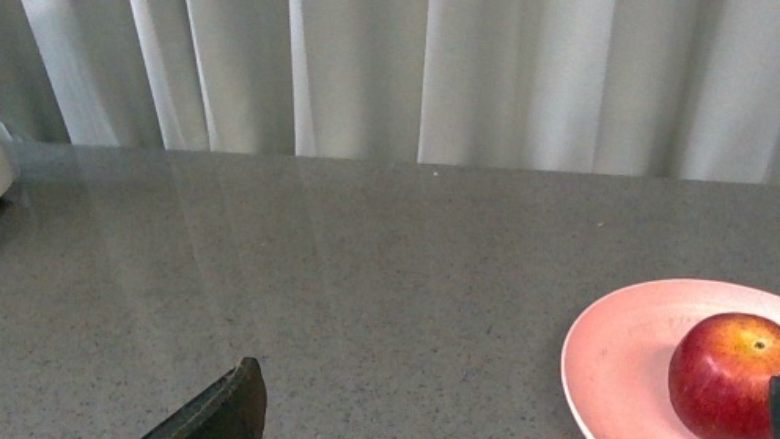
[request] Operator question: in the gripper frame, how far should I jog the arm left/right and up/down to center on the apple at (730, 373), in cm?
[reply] Right 14.8cm, then down 16.6cm.
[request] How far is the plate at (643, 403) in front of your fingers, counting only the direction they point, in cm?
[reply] 23.2cm.
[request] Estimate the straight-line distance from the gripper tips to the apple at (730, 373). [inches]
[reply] 11.6in.
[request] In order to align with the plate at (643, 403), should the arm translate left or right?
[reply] Right.
